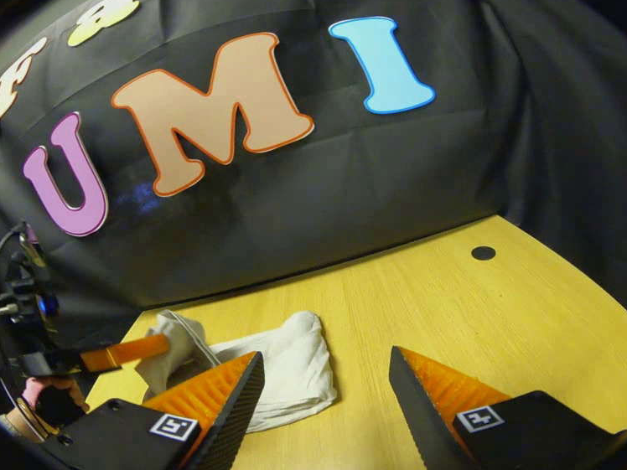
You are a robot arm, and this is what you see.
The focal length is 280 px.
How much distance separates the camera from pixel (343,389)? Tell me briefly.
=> Relative to the camera, pixel (343,389) sits at a depth of 32.9cm.
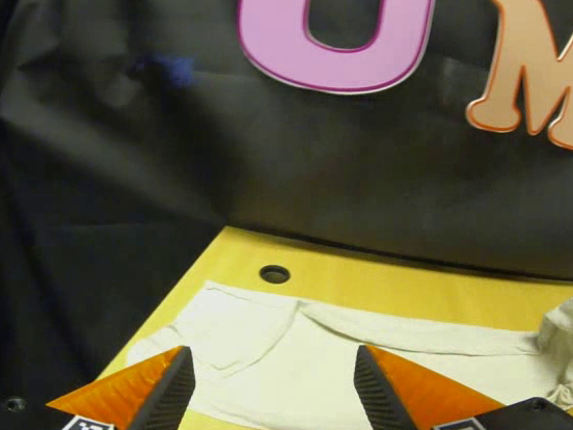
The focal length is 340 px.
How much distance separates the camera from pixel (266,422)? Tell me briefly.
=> Relative to the camera, pixel (266,422) sits at a depth of 27.6cm.
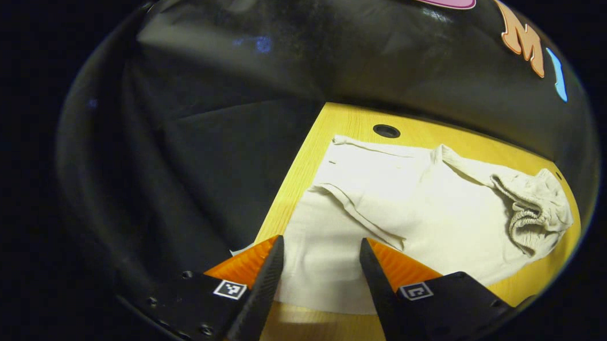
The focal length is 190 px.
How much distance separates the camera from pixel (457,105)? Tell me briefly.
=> Relative to the camera, pixel (457,105) sits at a depth of 29.3cm.
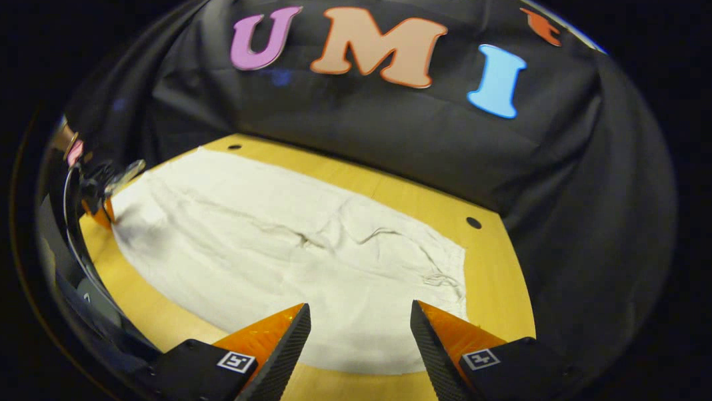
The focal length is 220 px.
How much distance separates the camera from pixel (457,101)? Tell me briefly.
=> Relative to the camera, pixel (457,101) sits at a depth of 54.4cm.
